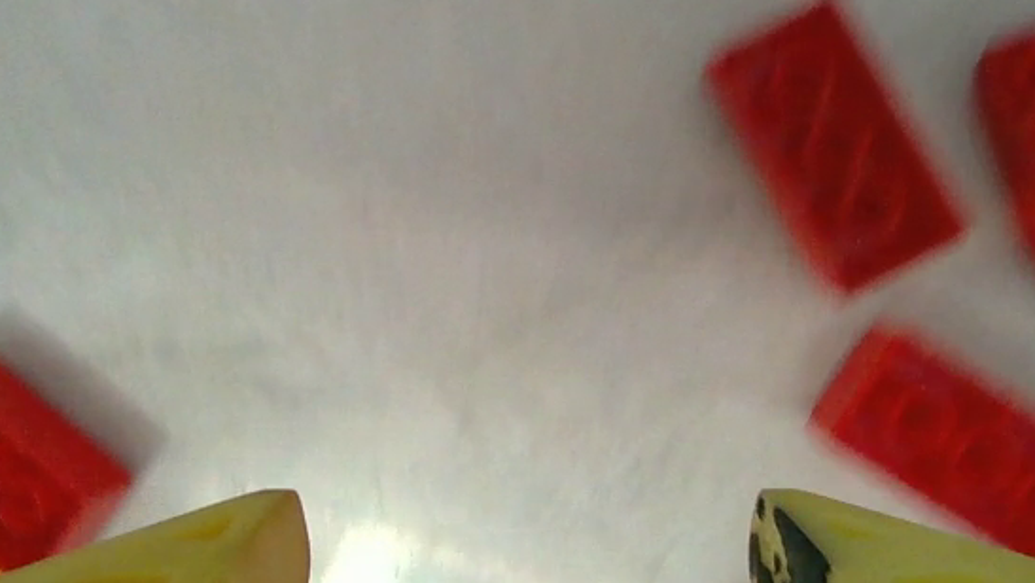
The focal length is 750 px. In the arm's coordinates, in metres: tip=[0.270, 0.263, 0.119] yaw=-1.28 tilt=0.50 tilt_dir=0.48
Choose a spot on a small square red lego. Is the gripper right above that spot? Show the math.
Small square red lego: pixel (808, 105)
Going straight down, the gripper lands at: (567, 391)
Offset right in the picture ≈ 0.057 m
Offset up in the picture ≈ 0.069 m
Picture right, in the arm's axes = (cos(yaw), sin(yaw)) = (cos(-1.28), sin(-1.28)) = (0.287, -0.958)
Picture up, in the arm's axes = (-sin(yaw), cos(yaw)) = (0.958, 0.287)
Move = offset right * picture right + offset up * picture up = 0.057 * (0.287, -0.958) + 0.069 * (0.958, 0.287) = (0.082, -0.035) m
Goal = tip + move = (0.270, 0.263) + (0.082, -0.035) = (0.352, 0.228) m
Distance to move = sqrt(0.082^2 + (-0.035)^2) = 0.089 m
Lined up (within 0.02 m)? 0.089 >= 0.02, so no
